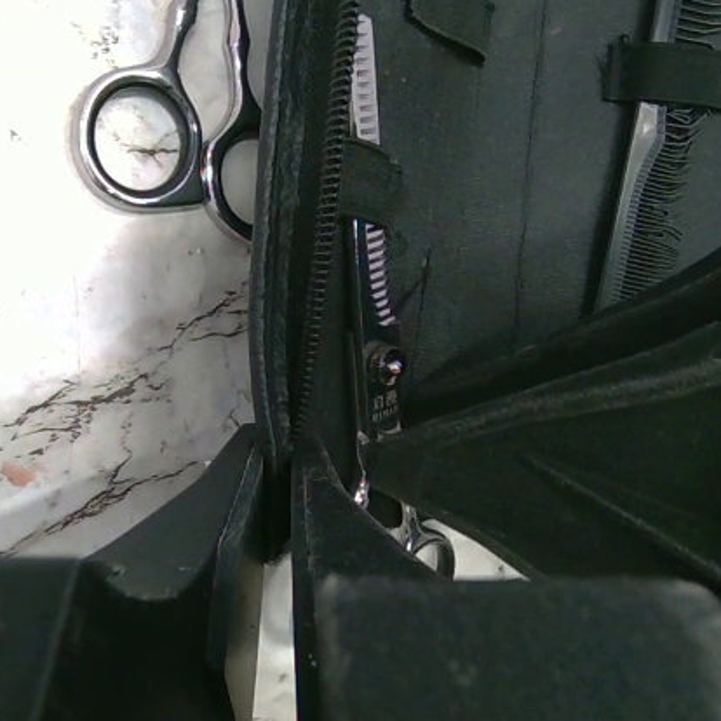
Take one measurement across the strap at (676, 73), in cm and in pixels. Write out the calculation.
True span ≈ 1.8 cm
Edges: (673, 103), (680, 42)
Span in pixels = √((680 − 673)² + (103 − 42)²) = 61 px
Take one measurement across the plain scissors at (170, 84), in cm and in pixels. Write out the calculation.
True span ≈ 3.3 cm
Edges: (97, 79), (250, 91)
Span in pixels = √((250 − 97)² + (91 − 79)²) = 153 px
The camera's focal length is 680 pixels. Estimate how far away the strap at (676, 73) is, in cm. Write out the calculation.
Depth = focal length × true span / span in pixels = 680 × 1.8 / 61 = 20.1 cm
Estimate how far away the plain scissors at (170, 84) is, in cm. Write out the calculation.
Depth = focal length × true span / span in pixels = 680 × 3.3 / 153 = 14.7 cm
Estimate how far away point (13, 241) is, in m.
0.128
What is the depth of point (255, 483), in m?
0.113
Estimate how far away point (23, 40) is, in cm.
12.6
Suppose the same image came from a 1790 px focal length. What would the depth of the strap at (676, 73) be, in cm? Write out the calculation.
Depth = focal length × true span / span in pixels = 1790 × 1.8 / 61 = 52.8 cm
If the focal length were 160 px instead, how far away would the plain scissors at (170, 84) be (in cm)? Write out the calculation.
Depth = focal length × true span / span in pixels = 160 × 3.3 / 153 = 3.5 cm
